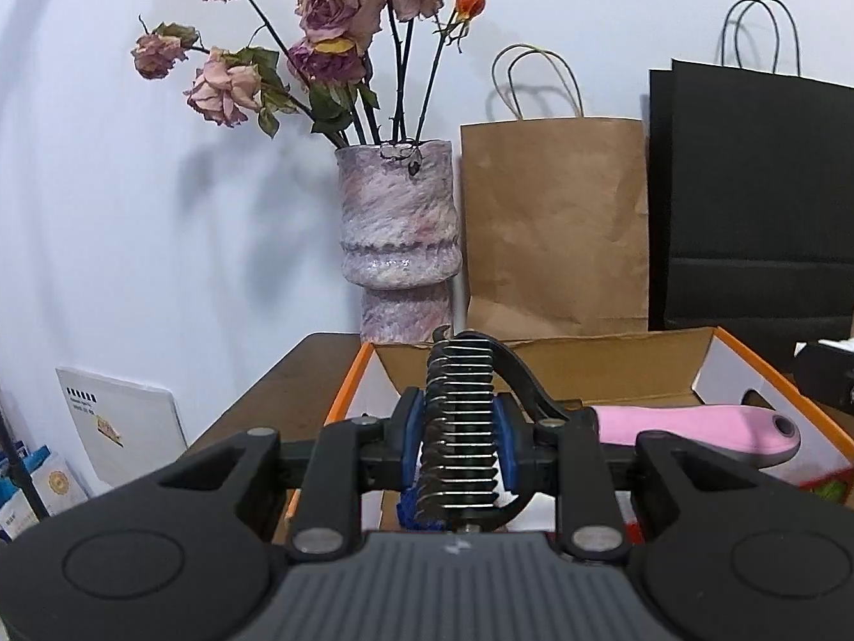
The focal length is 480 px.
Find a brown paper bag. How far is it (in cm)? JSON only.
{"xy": [552, 192], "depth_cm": 49.7}
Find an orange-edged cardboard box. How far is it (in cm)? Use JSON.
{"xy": [702, 366], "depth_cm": 41.7}
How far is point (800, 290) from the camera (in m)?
0.424
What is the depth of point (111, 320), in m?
0.740
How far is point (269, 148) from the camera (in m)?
0.598
